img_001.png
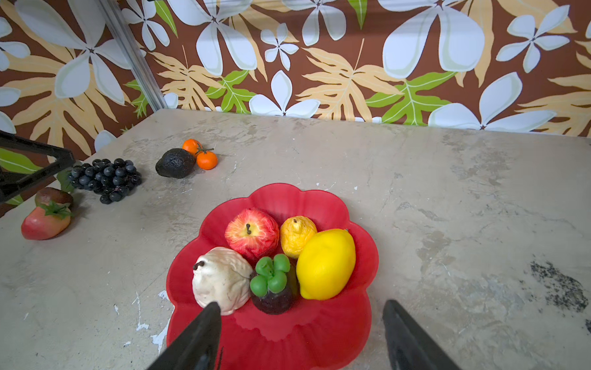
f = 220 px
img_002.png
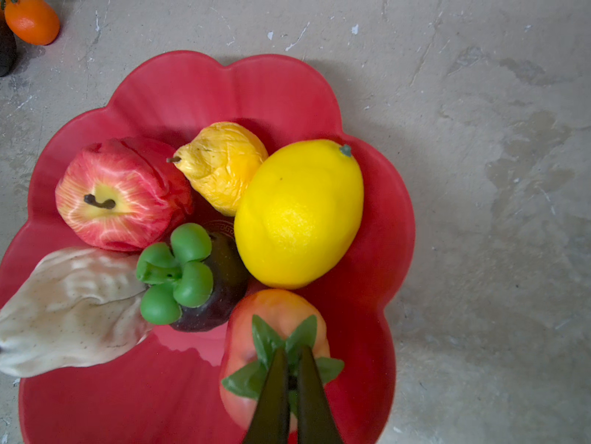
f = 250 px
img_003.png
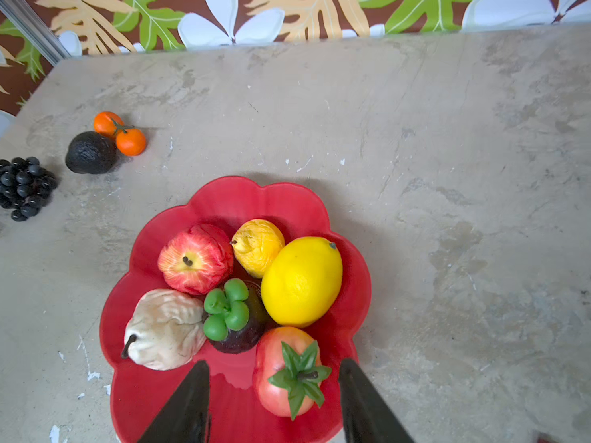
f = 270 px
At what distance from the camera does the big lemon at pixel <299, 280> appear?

21.8 cm.

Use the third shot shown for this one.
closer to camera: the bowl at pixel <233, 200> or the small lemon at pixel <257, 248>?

The small lemon.

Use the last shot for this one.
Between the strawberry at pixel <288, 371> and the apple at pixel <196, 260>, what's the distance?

12.1 cm.

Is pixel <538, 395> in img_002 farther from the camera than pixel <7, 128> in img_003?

No.

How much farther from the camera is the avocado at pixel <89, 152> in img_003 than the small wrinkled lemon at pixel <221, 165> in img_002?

22.1 cm.

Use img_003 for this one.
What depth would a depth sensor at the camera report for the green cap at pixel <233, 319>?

22.1 cm.

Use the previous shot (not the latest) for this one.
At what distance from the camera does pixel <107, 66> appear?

24.1 cm.

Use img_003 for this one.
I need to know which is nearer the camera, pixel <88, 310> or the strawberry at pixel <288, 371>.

The strawberry at pixel <288, 371>.

